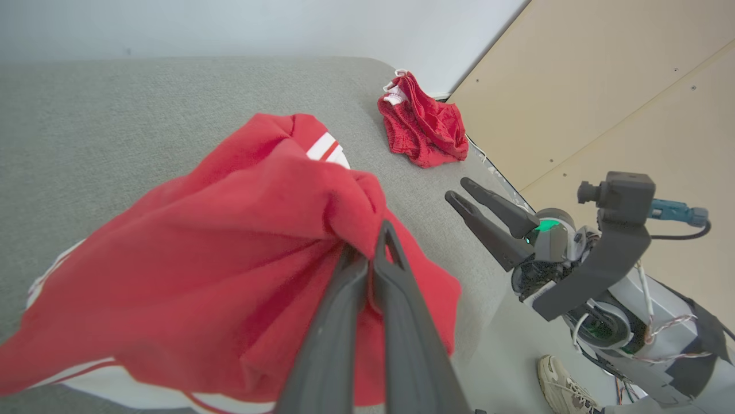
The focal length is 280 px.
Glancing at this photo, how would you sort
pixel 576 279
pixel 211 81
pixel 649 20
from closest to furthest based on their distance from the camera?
pixel 576 279 < pixel 211 81 < pixel 649 20

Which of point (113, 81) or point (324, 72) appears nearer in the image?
point (113, 81)

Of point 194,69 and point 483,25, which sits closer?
point 194,69

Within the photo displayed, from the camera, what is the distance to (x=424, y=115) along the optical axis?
0.41 m

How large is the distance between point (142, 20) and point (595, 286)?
57.9cm

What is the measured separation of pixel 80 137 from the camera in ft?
0.68

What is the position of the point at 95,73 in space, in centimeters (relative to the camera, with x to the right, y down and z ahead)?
(-25.3, -11.6, 25.0)

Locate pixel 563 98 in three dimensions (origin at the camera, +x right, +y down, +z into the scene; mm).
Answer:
(702, -353, 972)

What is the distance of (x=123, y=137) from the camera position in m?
0.22

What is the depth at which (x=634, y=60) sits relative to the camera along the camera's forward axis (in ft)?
2.62

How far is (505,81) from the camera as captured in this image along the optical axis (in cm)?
110.2

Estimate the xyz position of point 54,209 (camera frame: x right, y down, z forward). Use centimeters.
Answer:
(-20.3, 0.7, 17.3)

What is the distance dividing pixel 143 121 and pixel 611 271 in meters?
0.38

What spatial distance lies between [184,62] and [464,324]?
43.4 cm

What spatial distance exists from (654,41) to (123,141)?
1.21 m

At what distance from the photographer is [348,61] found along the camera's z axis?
514 mm

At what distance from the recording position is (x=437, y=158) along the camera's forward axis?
0.43 metres

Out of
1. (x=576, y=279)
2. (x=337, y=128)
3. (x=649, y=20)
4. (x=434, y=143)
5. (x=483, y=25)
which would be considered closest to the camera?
(x=576, y=279)

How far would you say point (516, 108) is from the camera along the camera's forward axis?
109.8 cm

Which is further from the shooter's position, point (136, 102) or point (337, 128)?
point (337, 128)

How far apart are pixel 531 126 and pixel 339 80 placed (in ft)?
3.05

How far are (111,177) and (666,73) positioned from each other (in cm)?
120.1

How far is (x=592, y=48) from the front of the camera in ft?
2.86
